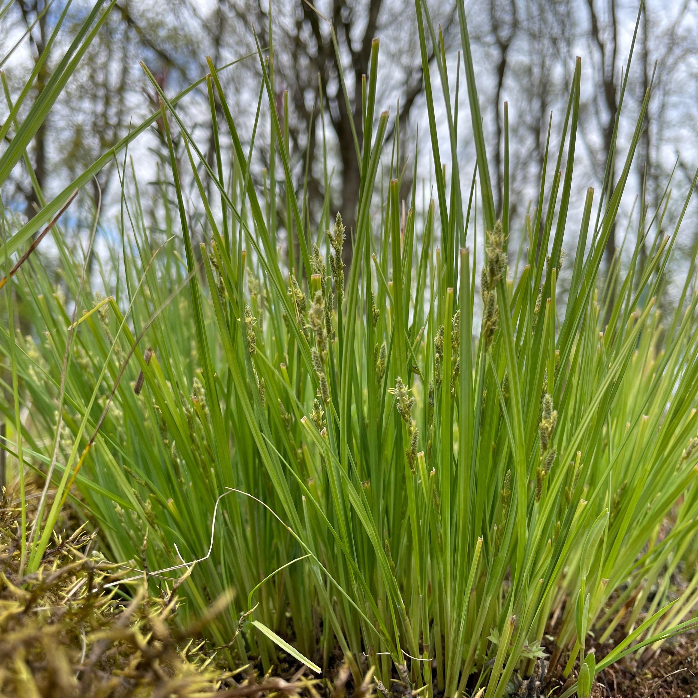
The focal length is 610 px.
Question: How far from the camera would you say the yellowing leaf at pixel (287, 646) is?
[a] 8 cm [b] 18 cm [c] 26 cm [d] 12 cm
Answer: b

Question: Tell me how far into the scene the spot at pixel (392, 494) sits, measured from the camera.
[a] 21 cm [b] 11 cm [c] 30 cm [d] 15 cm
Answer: a

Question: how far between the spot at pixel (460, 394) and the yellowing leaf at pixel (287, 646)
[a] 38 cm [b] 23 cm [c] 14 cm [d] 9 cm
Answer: d

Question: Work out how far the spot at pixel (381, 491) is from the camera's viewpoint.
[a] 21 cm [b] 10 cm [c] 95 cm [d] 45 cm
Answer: a

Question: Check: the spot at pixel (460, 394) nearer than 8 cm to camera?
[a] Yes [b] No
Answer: b

